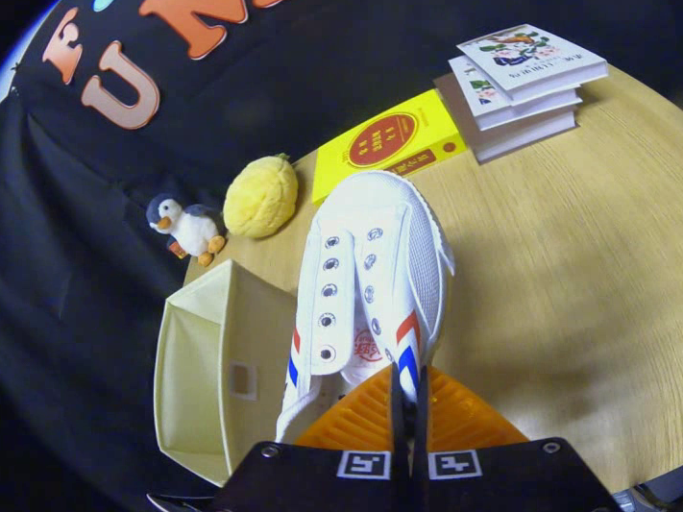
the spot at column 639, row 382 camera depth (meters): 0.144
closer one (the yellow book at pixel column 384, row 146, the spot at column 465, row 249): spot at column 465, row 249
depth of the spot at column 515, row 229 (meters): 0.304
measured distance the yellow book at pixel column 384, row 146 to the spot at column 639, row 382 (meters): 0.497
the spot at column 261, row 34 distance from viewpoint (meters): 0.509
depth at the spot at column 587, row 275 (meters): 0.224
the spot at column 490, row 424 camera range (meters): 0.083
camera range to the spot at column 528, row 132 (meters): 0.331
